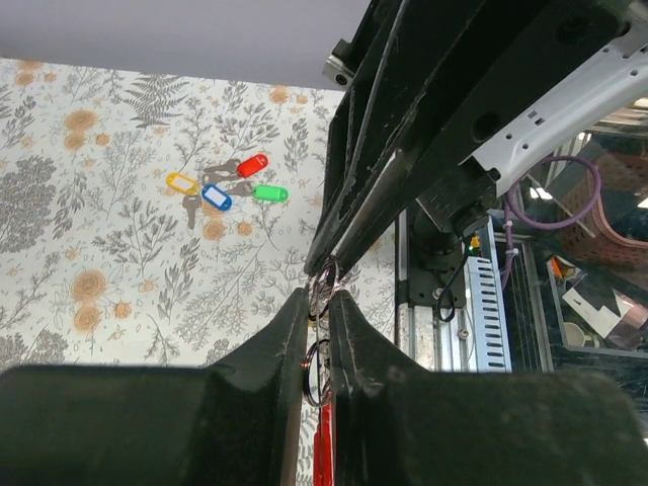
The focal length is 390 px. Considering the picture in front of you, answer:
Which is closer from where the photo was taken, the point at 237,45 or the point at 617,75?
the point at 617,75

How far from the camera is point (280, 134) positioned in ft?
1.961

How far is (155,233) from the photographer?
1.659ft

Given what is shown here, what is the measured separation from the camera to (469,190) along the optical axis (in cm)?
38.7

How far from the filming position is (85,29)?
2.105ft

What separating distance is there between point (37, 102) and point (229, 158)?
32.4cm

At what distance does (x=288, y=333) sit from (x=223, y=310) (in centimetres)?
38.6

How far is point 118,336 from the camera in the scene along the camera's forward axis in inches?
17.37

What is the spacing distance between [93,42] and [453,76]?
2.458ft

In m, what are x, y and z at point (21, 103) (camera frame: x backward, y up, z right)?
(-0.601, 0.223, -0.471)

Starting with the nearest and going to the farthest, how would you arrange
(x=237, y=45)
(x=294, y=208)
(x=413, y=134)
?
(x=413, y=134)
(x=294, y=208)
(x=237, y=45)

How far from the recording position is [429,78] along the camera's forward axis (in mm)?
121

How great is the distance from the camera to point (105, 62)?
26.98 inches

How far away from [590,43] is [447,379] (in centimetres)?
11.6

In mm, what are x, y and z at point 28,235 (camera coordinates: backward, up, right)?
(-495, 16, -378)

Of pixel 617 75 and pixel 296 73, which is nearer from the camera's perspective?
pixel 617 75

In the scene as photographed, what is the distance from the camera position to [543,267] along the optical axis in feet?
2.326

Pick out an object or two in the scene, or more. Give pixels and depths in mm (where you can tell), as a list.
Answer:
- keyring (324, 287)
- keys (217, 197): 530 mm
